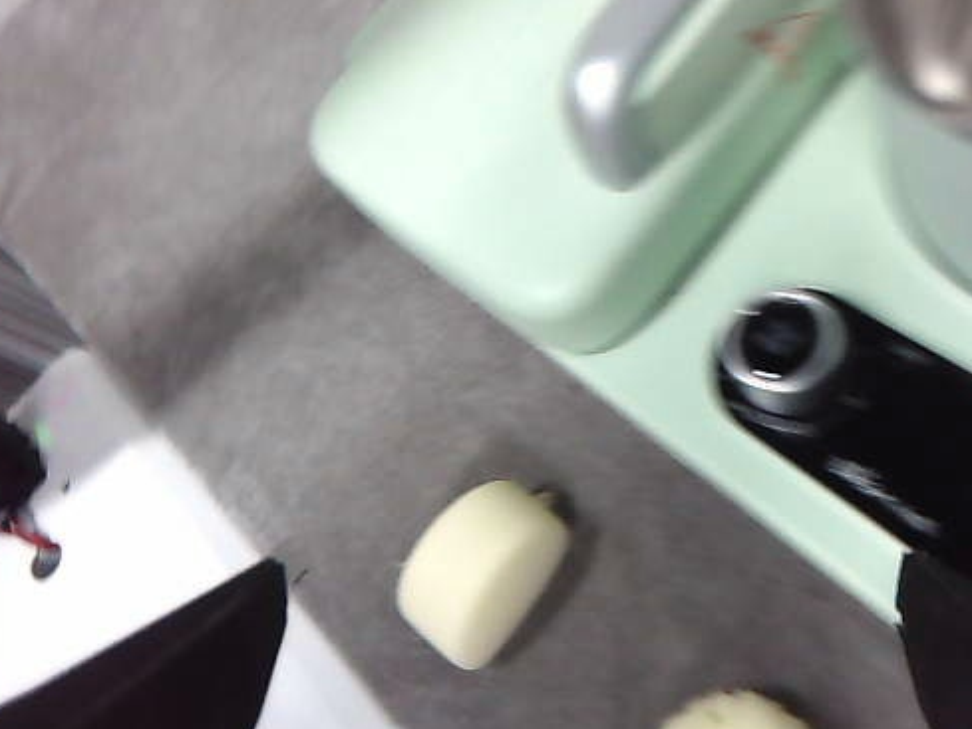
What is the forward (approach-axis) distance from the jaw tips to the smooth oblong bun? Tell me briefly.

15.6 cm more.

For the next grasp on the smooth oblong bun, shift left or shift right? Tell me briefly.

Should be left.

